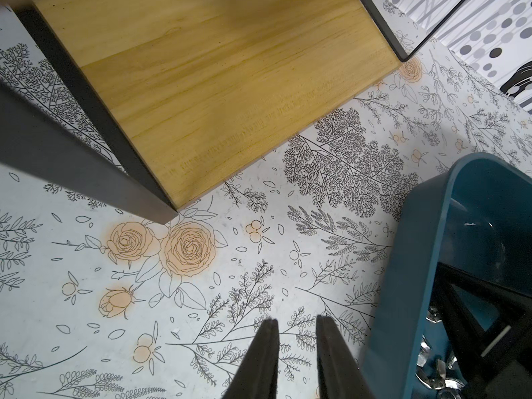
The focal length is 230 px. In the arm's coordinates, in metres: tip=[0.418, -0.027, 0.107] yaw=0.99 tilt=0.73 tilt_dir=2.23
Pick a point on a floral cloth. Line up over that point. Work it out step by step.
Floral cloth: at (118, 305)
Where the gripper would land: (259, 289)
Error right in the picture ≈ -0.097 m
Error up in the picture ≈ -0.005 m
Picture right, in the arm's axes = (cos(yaw), sin(yaw)) = (cos(0.99), sin(0.99)) = (0.549, 0.836)
Picture up, in the arm's axes = (-sin(yaw), cos(yaw)) = (-0.836, 0.549)
Move = error right * picture right + error up * picture up = -0.097 * (0.549, 0.836) + (-0.005) * (-0.836, 0.549) = (-0.049, -0.084) m
New position = tip + move = (0.418, -0.027) + (-0.049, -0.084) = (0.369, -0.111) m
Distance to move = sqrt((-0.049)^2 + (-0.084)^2) = 0.097 m
Lined up already (within 0.02 m)? 0.097 >= 0.02, so no
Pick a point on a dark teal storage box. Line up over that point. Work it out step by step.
Dark teal storage box: at (481, 220)
Where the gripper would land: (259, 289)
Error right in the picture ≈ 0.251 m
Error up in the picture ≈ 0.059 m
Picture right, in the arm's axes = (cos(yaw), sin(yaw)) = (cos(0.99), sin(0.99)) = (0.549, 0.836)
Picture up, in the arm's axes = (-sin(yaw), cos(yaw)) = (-0.836, 0.549)
Move = error right * picture right + error up * picture up = 0.251 * (0.549, 0.836) + 0.059 * (-0.836, 0.549) = (0.088, 0.242) m
New position = tip + move = (0.418, -0.027) + (0.088, 0.242) = (0.506, 0.215) m
Distance to move = sqrt(0.088^2 + 0.242^2) = 0.258 m
Lined up already (within 0.02 m)? 0.258 >= 0.02, so no
